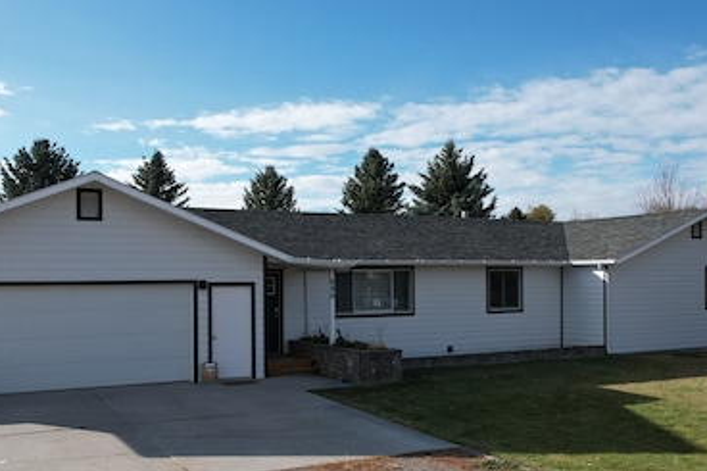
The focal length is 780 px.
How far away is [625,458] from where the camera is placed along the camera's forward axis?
29.1 ft

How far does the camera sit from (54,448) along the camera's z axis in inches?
375

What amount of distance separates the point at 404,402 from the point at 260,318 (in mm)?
4344

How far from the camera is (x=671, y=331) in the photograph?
70.1 feet

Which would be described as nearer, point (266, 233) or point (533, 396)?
point (533, 396)

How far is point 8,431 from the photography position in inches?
418

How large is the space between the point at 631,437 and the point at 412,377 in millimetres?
6429

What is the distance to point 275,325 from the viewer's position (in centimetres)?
1782

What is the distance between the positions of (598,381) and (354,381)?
4877mm

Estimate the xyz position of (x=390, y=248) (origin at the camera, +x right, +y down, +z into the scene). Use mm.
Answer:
(925, 347, 19119)

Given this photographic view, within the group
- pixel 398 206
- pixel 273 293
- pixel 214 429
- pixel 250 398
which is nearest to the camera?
pixel 214 429

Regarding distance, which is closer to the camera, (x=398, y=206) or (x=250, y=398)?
(x=250, y=398)

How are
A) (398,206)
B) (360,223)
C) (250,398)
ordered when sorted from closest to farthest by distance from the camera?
(250,398) → (360,223) → (398,206)

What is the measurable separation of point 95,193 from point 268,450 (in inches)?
286

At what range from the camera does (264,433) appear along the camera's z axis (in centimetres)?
1046

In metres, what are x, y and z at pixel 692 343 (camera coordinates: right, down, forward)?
(9.68, 3.08, 21.93)

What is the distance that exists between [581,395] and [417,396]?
2.90 metres

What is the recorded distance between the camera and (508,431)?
411 inches

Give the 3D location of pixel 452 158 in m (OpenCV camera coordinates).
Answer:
(5.87, -4.50, 46.26)

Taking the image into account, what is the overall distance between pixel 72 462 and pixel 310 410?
4229mm

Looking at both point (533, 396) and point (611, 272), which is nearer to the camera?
point (533, 396)

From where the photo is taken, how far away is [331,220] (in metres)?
21.2

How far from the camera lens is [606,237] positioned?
21.9 meters
